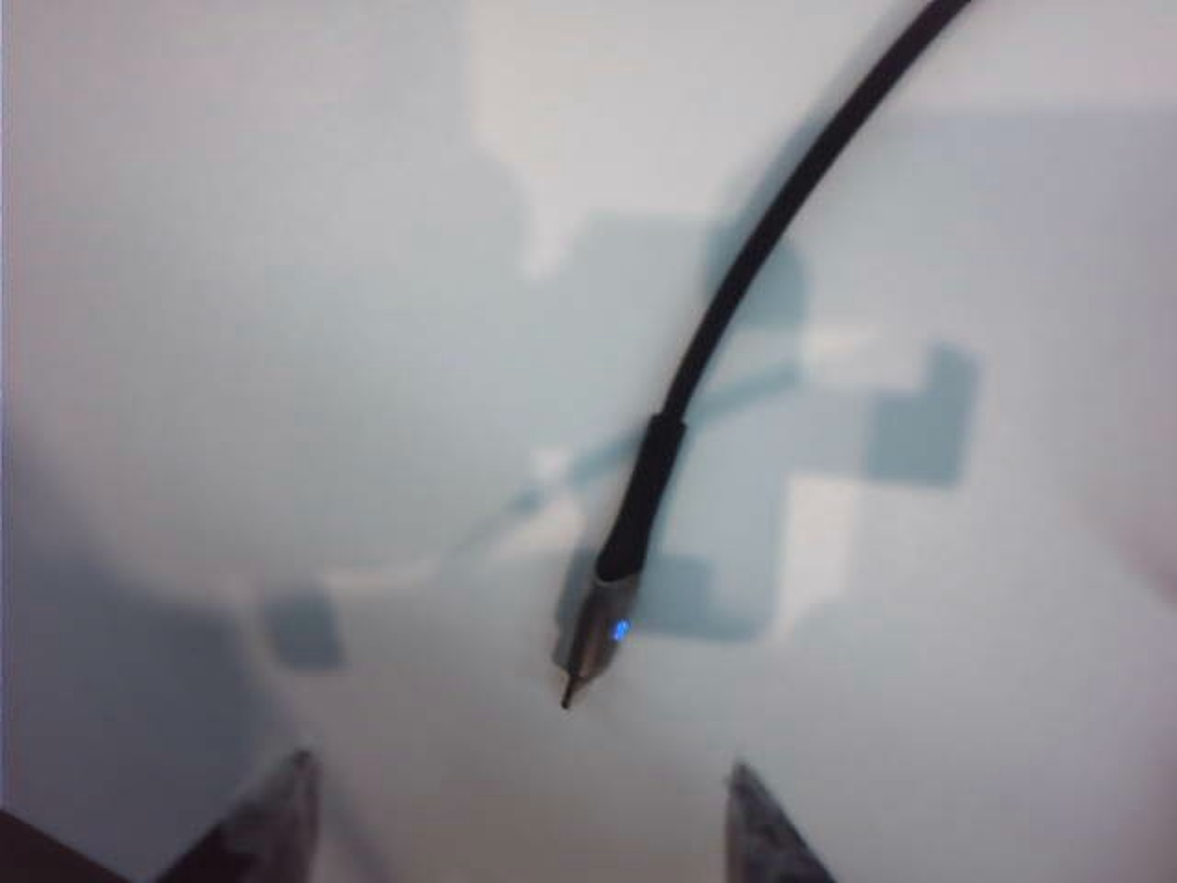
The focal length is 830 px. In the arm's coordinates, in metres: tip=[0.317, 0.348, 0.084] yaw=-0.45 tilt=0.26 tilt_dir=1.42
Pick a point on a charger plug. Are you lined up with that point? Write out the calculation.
Charger plug: at (598, 635)
Spot straight below the gripper: (571, 581)
Error right in the picture ≈ 0.005 m
Error up in the picture ≈ -0.008 m
Picture right, in the arm's axes = (cos(yaw), sin(yaw)) = (cos(-0.45), sin(-0.45)) = (0.900, -0.435)
Picture up, in the arm's axes = (-sin(yaw), cos(yaw)) = (0.435, 0.900)
Move = error right × picture right + error up × picture up = 0.005 × (0.900, -0.435) + (-0.008) × (0.435, 0.900) = (0.001, -0.009) m
Goal = tip + move = (0.317, 0.348) + (0.001, -0.009) = (0.318, 0.339) m
Length of the move = √(0.001² + (-0.009)²) = 0.009 m
Lined up (within 0.02 m)? 0.009 < 0.02, so yes
